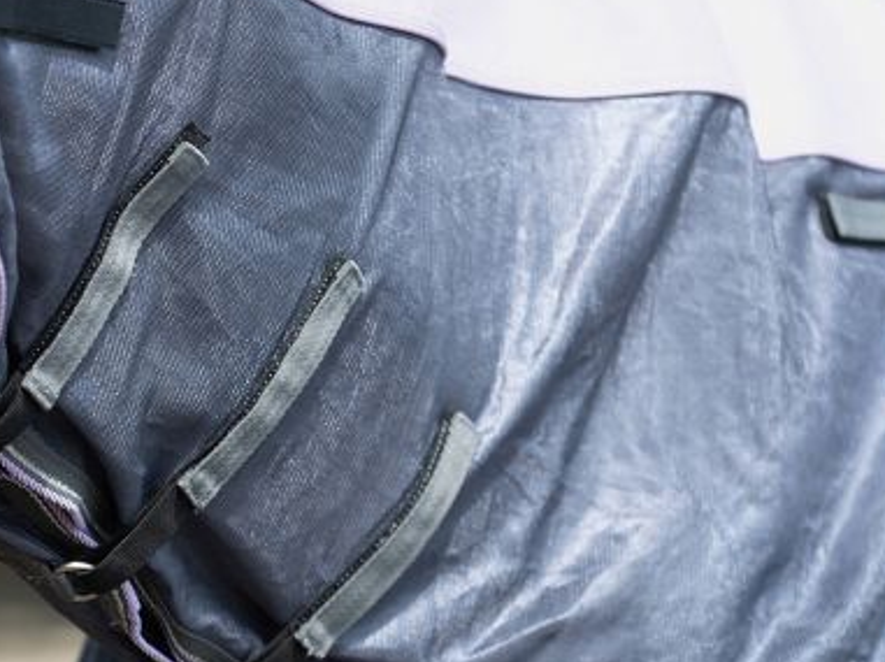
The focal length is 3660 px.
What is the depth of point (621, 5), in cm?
226.9
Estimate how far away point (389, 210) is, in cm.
211.9
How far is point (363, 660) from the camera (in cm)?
214.2
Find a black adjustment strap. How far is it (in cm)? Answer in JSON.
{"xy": [231, 435], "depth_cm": 206.3}
